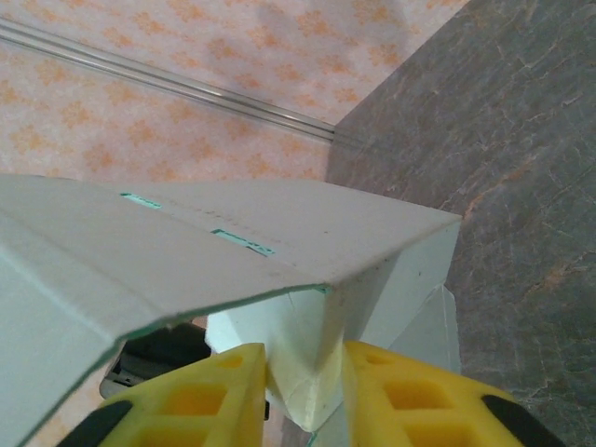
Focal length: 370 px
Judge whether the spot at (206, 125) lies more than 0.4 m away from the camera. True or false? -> true
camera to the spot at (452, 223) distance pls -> 0.182 m
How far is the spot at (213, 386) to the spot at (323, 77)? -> 0.670 m
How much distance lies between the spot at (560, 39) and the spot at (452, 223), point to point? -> 0.249 m
